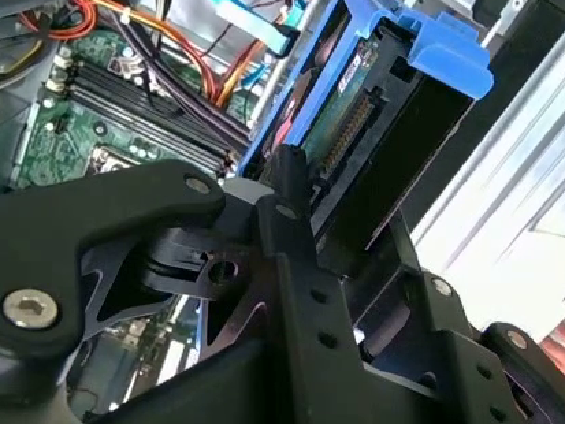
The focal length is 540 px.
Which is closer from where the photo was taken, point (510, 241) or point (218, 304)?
point (218, 304)

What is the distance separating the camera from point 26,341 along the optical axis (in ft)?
0.21

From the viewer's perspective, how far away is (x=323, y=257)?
13.6cm

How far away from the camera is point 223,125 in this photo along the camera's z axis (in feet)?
1.18

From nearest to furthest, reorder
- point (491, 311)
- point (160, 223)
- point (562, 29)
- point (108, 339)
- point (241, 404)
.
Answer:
point (241, 404), point (160, 223), point (562, 29), point (108, 339), point (491, 311)

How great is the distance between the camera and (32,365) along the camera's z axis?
6.4 cm

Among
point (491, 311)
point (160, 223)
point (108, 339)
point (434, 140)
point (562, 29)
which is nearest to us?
point (160, 223)

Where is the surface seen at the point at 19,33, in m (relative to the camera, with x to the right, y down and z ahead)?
(-0.193, -0.131, 0.405)

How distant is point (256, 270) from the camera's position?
0.10 metres

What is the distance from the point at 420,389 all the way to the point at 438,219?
1.326ft

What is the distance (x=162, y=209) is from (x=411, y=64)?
0.06m

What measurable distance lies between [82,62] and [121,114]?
46 mm

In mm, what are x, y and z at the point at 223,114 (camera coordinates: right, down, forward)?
(-38, -64, 359)

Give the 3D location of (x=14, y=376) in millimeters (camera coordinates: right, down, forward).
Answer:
(-32, 20, 64)

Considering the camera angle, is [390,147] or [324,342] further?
[390,147]

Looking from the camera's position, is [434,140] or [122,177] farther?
[434,140]

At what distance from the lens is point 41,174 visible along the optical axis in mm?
462

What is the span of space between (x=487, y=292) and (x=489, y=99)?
0.30 metres

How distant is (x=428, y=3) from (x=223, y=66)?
0.19 metres

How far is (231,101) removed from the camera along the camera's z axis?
0.37m

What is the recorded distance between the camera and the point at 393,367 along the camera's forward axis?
116 mm

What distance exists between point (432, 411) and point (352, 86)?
8.4 cm

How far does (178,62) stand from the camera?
413 mm
